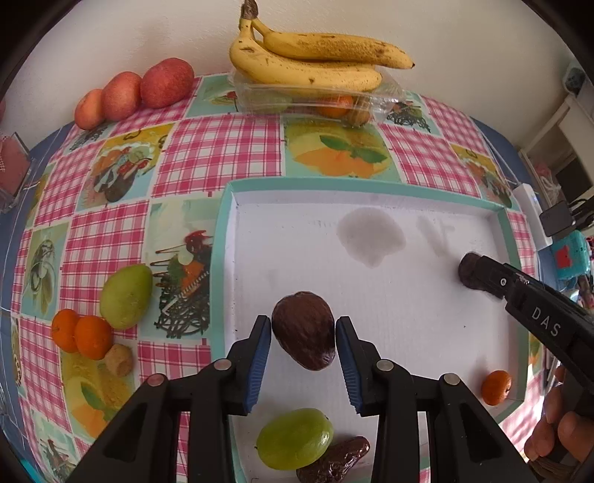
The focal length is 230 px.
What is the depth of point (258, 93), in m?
0.167
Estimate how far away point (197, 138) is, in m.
0.198
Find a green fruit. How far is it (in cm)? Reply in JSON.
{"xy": [126, 291], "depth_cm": 12.1}
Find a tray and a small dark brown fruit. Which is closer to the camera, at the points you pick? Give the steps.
Tray: at (279, 245), depth ≈ 16.8 cm
Small dark brown fruit: at (302, 317), depth ≈ 10.7 cm
Compare the depths: 10.7 < 16.8
Closer: small dark brown fruit
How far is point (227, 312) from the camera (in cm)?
14.2
